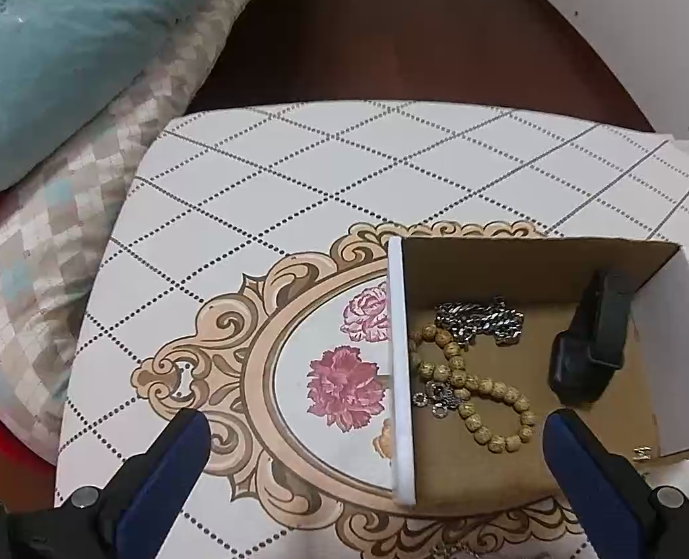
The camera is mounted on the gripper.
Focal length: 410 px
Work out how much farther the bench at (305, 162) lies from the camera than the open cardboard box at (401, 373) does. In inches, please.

6.1

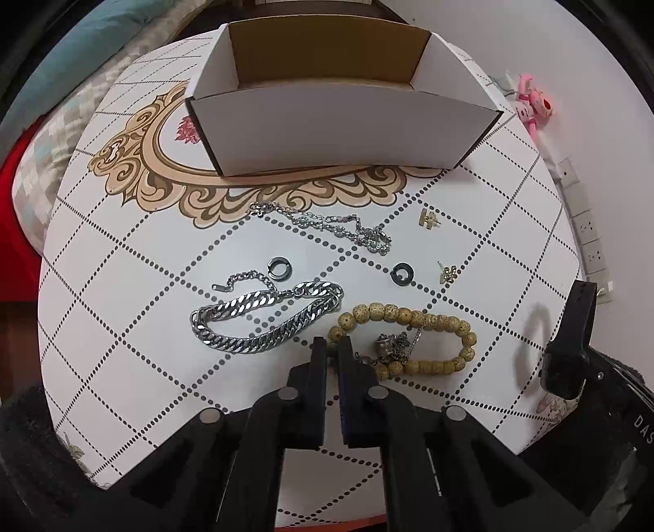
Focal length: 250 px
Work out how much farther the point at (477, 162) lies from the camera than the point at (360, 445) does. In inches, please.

4.3

